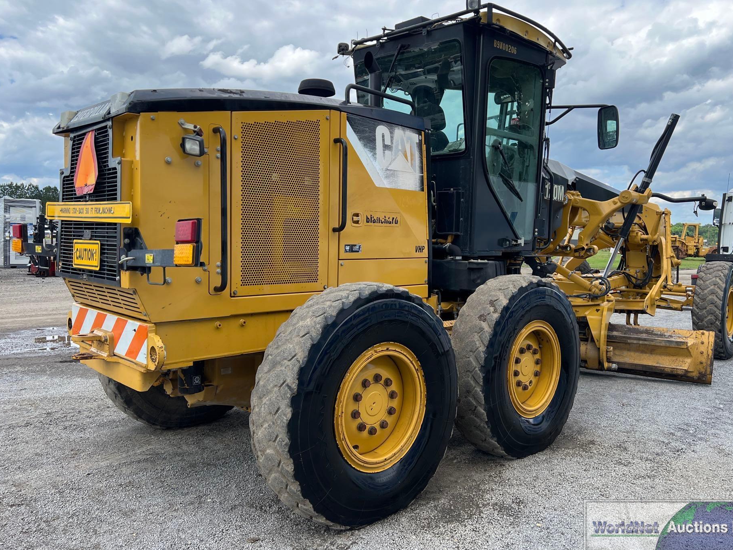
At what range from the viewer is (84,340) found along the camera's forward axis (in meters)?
3.56

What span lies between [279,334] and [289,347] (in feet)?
0.52

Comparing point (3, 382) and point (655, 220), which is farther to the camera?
point (655, 220)

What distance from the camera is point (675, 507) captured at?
337cm

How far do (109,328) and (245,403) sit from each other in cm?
101

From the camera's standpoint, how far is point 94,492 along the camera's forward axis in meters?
3.59

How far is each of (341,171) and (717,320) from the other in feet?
20.6

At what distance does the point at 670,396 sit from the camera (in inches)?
230

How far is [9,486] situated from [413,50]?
4.28m

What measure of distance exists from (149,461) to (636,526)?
3.16 meters

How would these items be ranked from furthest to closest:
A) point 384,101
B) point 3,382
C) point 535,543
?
point 3,382 > point 384,101 > point 535,543

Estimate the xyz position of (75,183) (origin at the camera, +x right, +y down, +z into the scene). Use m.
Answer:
(-1.76, -0.55, 3.50)

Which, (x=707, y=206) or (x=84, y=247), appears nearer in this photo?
(x=84, y=247)

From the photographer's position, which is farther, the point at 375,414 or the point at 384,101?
the point at 384,101

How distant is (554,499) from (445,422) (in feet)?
2.73

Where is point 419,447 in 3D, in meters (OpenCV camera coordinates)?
(0.31, 0.99, 3.30)

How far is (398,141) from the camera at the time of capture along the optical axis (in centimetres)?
395

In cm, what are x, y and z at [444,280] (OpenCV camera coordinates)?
(63, 5, 465)

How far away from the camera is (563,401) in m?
4.37

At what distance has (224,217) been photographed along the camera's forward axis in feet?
10.4

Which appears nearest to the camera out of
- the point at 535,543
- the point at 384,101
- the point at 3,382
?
the point at 535,543

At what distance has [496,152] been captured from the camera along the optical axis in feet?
15.5

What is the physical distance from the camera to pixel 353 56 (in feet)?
17.6
